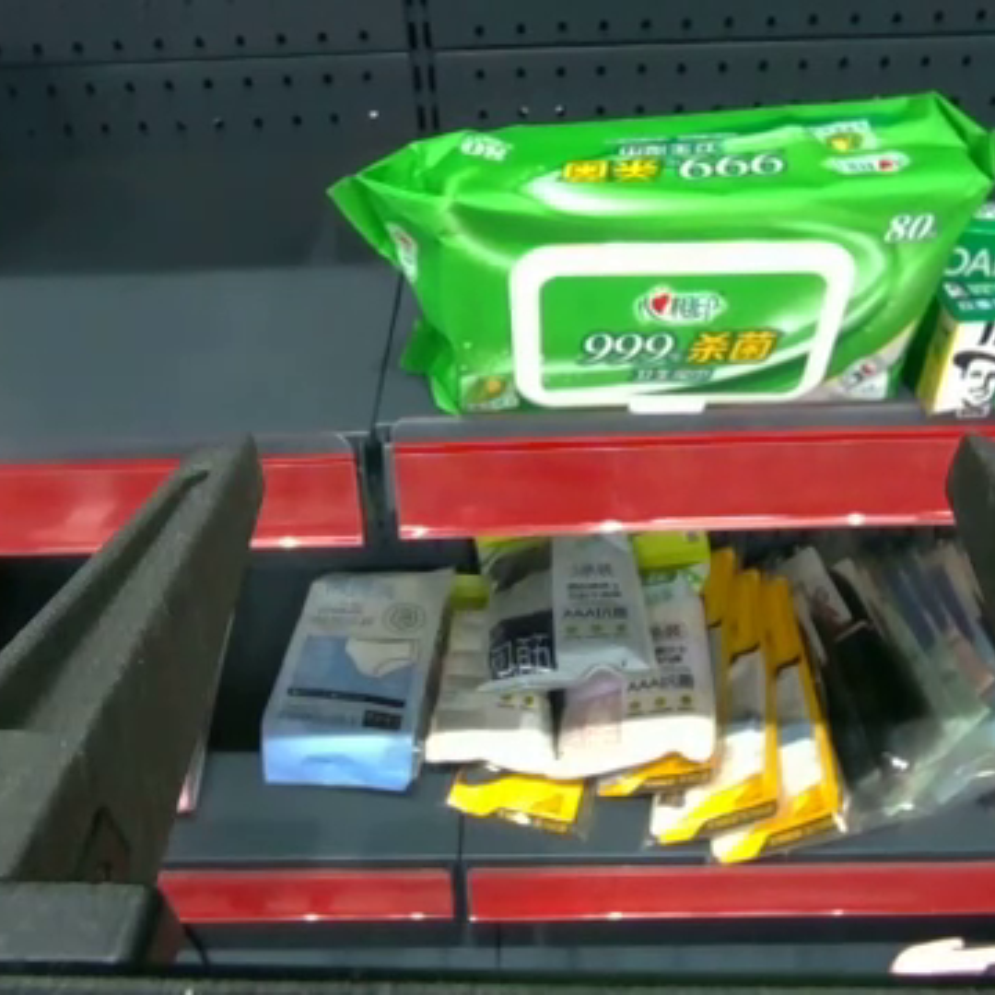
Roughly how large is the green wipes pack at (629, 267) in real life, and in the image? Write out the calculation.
Real size ≈ 20.0 cm
Endpoints: (409, 284), (954, 242)
Size in pixels = √((954 − 409)² + (284 − 242)²) = 547 px
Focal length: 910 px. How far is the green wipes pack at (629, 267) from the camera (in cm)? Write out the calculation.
Depth = focal length × real size ÷ size in pixels = 910 × 20.0 ÷ 547 = 33.3 cm
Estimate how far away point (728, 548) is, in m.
0.831
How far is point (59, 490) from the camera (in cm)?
37.9
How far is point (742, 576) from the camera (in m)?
0.818
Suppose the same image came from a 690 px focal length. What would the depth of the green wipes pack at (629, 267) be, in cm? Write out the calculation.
Depth = focal length × real size ÷ size in pixels = 690 × 20.0 ÷ 547 = 25.2 cm
